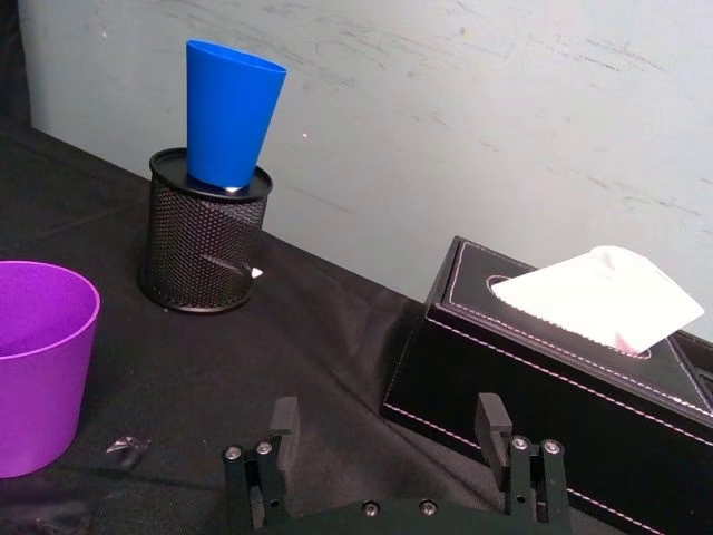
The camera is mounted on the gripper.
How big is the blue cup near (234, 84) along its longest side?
9.3 cm
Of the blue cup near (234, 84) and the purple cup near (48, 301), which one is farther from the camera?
the blue cup
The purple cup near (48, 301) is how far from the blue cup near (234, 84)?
15.4 cm
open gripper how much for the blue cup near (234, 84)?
5.1 cm
